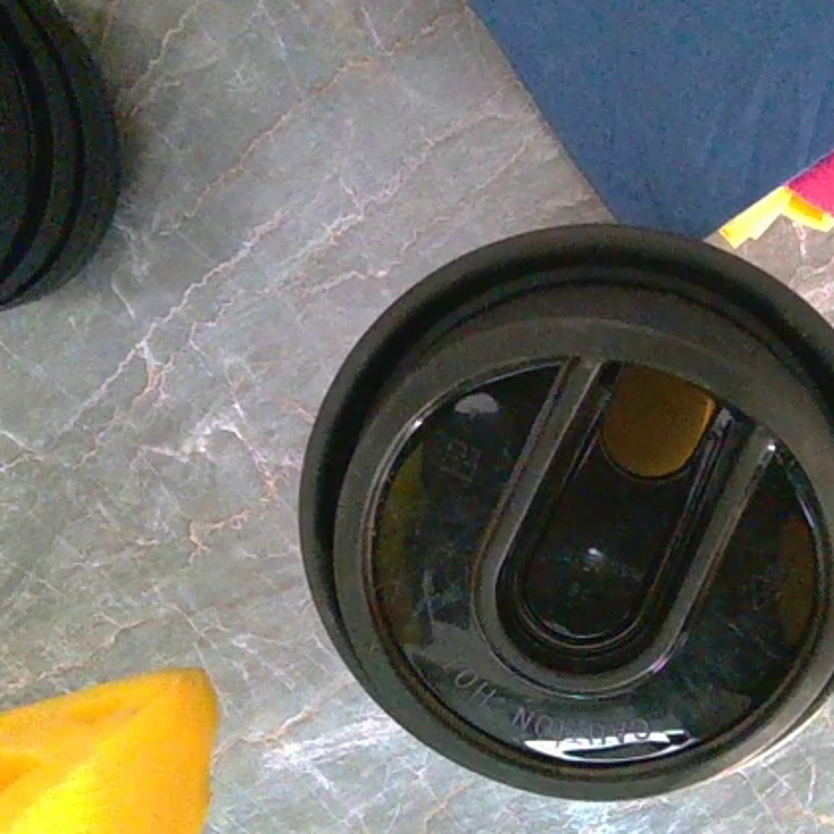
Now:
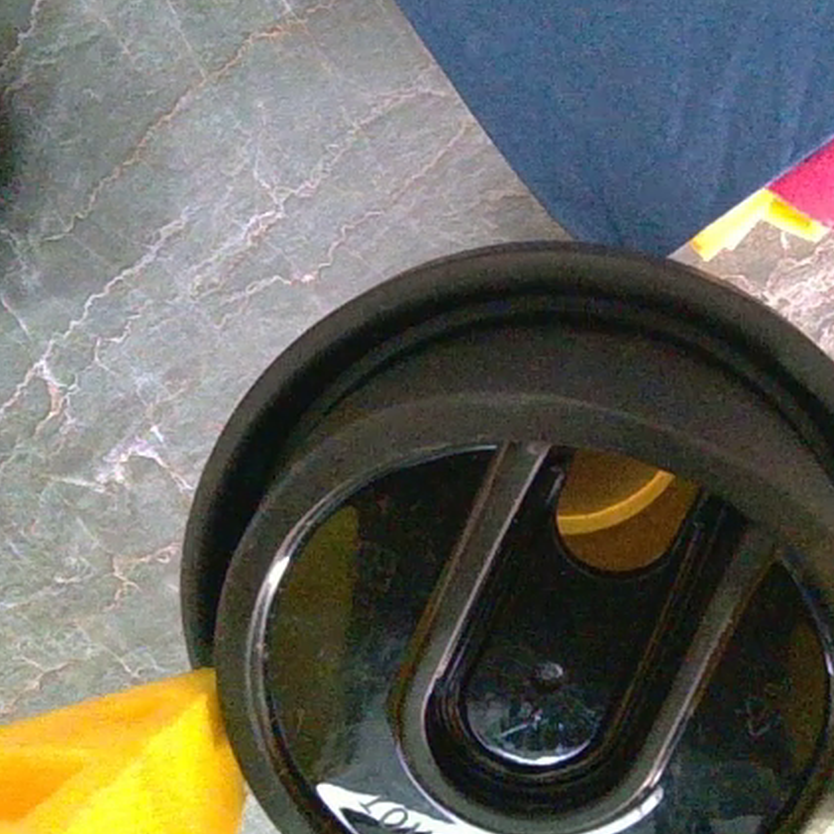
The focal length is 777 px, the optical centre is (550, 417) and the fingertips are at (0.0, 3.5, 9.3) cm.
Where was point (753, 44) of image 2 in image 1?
[777, 68]
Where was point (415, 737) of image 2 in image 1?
[487, 603]
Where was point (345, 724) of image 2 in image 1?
[430, 594]
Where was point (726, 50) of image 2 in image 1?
[755, 73]
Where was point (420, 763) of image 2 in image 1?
[490, 626]
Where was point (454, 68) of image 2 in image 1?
[533, 82]
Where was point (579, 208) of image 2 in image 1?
[630, 199]
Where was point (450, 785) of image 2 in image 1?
[513, 646]
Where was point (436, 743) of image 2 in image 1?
[503, 610]
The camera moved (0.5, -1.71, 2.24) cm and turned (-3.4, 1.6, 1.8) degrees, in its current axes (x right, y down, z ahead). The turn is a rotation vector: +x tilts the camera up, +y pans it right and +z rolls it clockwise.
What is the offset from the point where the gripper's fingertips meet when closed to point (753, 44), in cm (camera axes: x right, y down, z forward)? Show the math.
Same point in image 1: (777, 68)
Lens distortion: small
Corrected for the turn = (777, 68) rotated by (3.4, -1.6, -1.8) degrees = (748, 7)
Disparity in y = 7 − 44 = -37 px
Pixels from centre = 7 − 417 = -410 px
Depth = (focal length × move down − pixels from centre × move ahead) / disparity = (777 × (-1.71) − (-410) × 2.24) / (-37) = (-1328.67 − (-918.4)) / (-37) = -410.27 / (-37) = 11.1 cm
Right of the camera = (x − centre x) × depth / focal length = (753 − 550) × 11.1 / 777 = 2.9 cm
Down from the camera = (y − centre y) × depth / focal length = (44 − 417) × 11.1 / 777 = -5.3 cm
From the fingertips = (right, down, depth) − fingertips = (2.9, -5.3, 11.1) − (0.0, 3.5, 9.3) = (2.9, -8.8, 1.8) cm
Between the fingers? no
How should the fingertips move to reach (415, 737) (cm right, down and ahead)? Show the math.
Same point in image 1: (487, 603)
Lens distortion: small
Corrected for the turn = (487, 603) rotated by (3.4, -1.6, -1.8) degrees = (471, 557)
Disparity in y = 557 − 737 = -180 px
Pixels from centre = 557 − 417 = 140 px
Depth = (focal length × move down − pixels from centre × move ahead) / disparity = (777 × (-1.71) − 140 × 2.24) / (-180) = (-1328.67 − 313.6) / (-180) = -1642.27 / (-180) = 9.1 cm
Right of the camera = (x − centre x) × depth / focal length = (415 − 550) × 9.1 / 777 = -1.6 cm
Down from the camera = (y − centre y) × depth / focal length = (737 − 417) × 9.1 / 777 = 3.7 cm
From the fingertips = (right, down, depth) − fingertips = (-1.6, 3.7, 9.1) − (0.0, 3.5, 9.3) = (-1.6, 0.2, -0.2) cm
Between the fingers? yes
